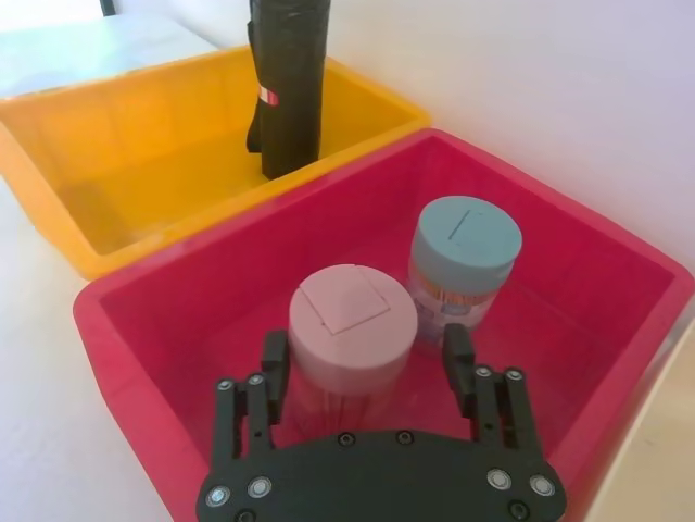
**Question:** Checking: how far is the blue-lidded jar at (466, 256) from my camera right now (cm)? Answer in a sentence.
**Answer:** Along the camera's viewing axis, the blue-lidded jar at (466, 256) is 18.5 centimeters out.

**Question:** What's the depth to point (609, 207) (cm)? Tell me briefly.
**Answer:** The photo places point (609, 207) at a depth of 26.7 centimeters.

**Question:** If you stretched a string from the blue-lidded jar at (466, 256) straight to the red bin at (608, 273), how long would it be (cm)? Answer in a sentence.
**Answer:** The distance from the blue-lidded jar at (466, 256) to the red bin at (608, 273) is 10.5 centimeters.

